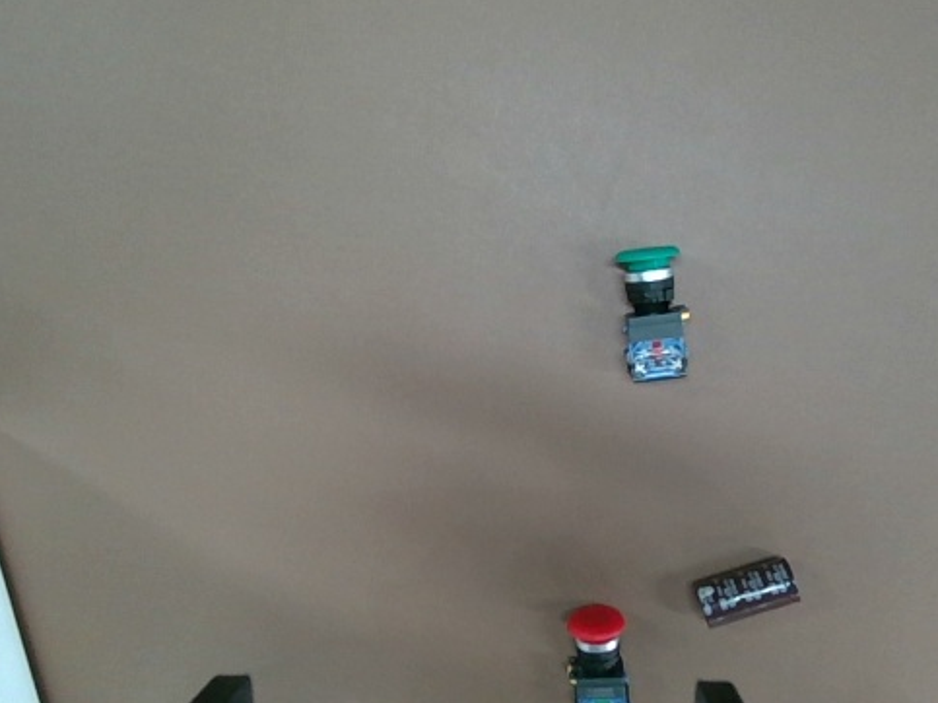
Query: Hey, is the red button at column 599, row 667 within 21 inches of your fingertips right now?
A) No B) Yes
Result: B
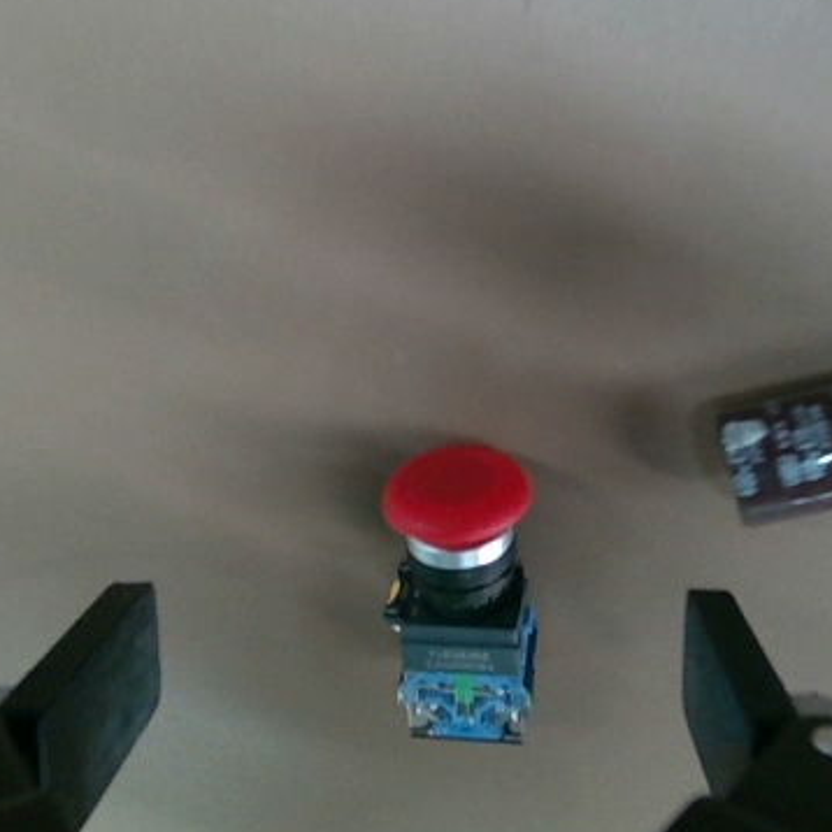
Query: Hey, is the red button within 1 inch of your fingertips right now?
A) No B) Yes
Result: A
